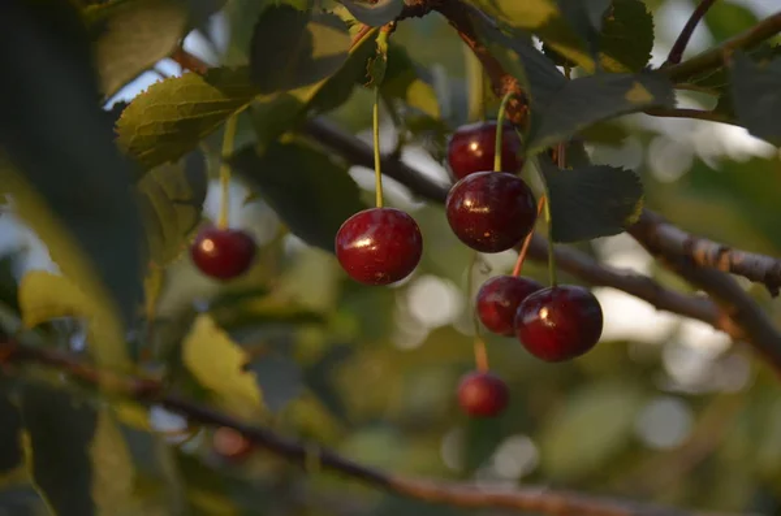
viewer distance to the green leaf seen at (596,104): 10.0 inches.
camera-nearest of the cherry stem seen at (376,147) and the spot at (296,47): The spot at (296,47).
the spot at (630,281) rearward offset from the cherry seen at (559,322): 3.1 inches.
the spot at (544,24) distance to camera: 10.3 inches.
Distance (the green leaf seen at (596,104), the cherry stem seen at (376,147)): 3.3 inches.
